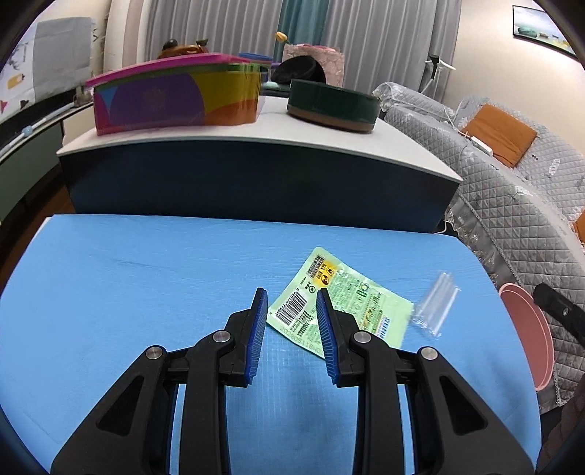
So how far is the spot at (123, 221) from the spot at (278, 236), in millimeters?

203

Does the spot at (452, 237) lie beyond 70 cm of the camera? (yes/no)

No

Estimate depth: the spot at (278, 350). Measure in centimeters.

15.7

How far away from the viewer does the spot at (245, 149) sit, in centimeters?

21.1

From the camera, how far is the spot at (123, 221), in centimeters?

22.8

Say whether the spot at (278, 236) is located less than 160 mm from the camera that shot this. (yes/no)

No

